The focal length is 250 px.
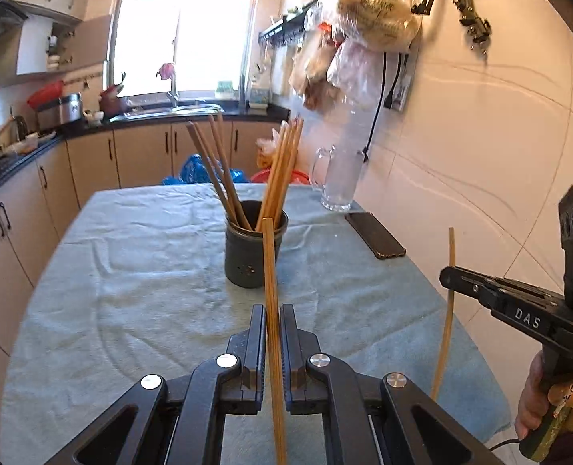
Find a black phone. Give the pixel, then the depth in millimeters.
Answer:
(375, 236), 510 millimeters

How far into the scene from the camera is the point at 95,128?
3.414 feet

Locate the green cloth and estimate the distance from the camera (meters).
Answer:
(135, 281), 0.305 meters

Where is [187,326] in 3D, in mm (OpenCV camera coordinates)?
(-120, 113, 267)

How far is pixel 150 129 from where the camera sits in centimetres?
118.7

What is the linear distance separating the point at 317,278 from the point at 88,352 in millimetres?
348

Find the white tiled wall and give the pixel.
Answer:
[495,121]

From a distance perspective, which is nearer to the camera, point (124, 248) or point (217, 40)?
point (124, 248)

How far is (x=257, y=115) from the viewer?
1375mm

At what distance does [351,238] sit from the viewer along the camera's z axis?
500 mm

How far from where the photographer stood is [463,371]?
251mm

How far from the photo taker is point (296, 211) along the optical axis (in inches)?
21.78

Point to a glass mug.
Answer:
[338,177]

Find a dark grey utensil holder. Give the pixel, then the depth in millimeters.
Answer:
[255,254], 307 millimeters

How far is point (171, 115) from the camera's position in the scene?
1.206 meters

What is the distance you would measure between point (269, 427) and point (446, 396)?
236 millimetres

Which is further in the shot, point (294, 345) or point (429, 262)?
point (429, 262)

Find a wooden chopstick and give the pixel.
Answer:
(271, 286)

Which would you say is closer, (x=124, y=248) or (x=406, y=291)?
(x=124, y=248)

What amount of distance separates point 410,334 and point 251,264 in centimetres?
25.4

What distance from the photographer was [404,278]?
1.376ft

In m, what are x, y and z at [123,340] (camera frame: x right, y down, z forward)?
(-0.193, 0.126, 0.224)

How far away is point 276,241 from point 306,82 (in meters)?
0.948
